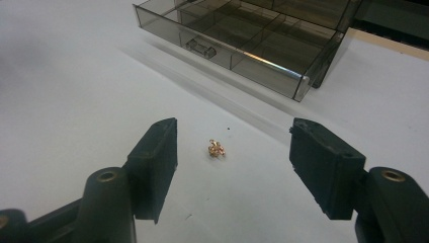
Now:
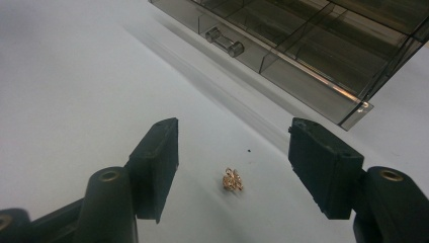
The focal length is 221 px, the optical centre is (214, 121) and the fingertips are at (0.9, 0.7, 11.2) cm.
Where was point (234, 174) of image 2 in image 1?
[217, 144]
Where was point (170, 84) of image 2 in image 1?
[162, 88]
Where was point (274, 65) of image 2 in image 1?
[242, 64]
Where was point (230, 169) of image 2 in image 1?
[213, 140]
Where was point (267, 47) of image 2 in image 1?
[233, 47]
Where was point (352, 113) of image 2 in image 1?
[298, 87]
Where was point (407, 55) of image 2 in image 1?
[335, 44]
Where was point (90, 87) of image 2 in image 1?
[97, 96]
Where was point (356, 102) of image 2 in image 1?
[299, 77]
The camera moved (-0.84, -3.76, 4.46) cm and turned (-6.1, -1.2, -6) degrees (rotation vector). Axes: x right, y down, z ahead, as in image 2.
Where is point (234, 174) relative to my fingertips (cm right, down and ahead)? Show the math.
Match in image 1: (217, 144)
Lens distortion: small
Without the rotation = (217, 144) rotated by (6.1, 1.2, 6) degrees = (220, 121)
Disparity in y = 121 - 174 = -53 px
Pixels from centre = 121 - 121 = 0 px
Depth = (focal length * move down - pixels from centre * move ahead) / disparity = (221 * (-3.76) - 0 * 4.46) / (-53) = (-830.96 - 0) / (-53) = -830.96 / (-53) = 15.7 cm
Right of the camera = (x - centre x) * depth / focal length = (234 - 214) * 15.7 / 221 = 1.4 cm
Down from the camera = (y - centre y) * depth / focal length = (174 - 121) * 15.7 / 221 = 3.8 cm
Offset = (right, down, depth) - fingertips = (1.4, 3.8, 15.7) - (0.9, 0.7, 11.2) = (0.5, 3.1, 4.5) cm
Between the fingers? no
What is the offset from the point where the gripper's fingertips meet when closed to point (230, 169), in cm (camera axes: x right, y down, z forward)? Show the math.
Match in image 1: (213, 140)
Lens distortion: small
Without the rotation = (213, 140) rotated by (6.1, 1.2, 6) degrees = (217, 117)
Disparity in y = 117 - 169 = -52 px
Pixels from centre = 117 - 121 = -4 px
Depth = (focal length * move down - pixels from centre * move ahead) / disparity = (221 * (-3.76) - (-4) * 4.46) / (-52) = (-830.96 - (-17.84)) / (-52) = -813.12 / (-52) = 15.6 cm
Right of the camera = (x - centre x) * depth / focal length = (230 - 214) * 15.6 / 221 = 1.1 cm
Down from the camera = (y - centre y) * depth / focal length = (169 - 121) * 15.6 / 221 = 3.4 cm
Offset = (right, down, depth) - fingertips = (1.1, 3.4, 15.6) - (0.9, 0.7, 11.2) = (0.2, 2.7, 4.4) cm
Between the fingers? no
